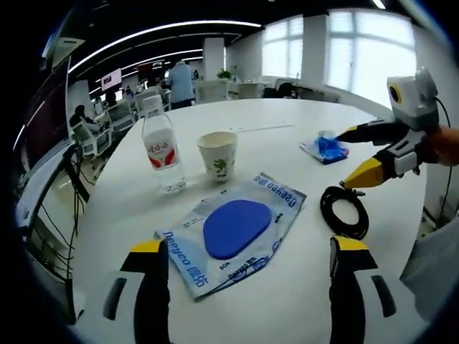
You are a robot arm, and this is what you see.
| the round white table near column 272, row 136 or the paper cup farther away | round white table |
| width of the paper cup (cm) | 5.9 |
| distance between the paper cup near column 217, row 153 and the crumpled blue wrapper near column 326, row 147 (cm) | 30.9 |
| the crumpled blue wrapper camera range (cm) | 37.9 |
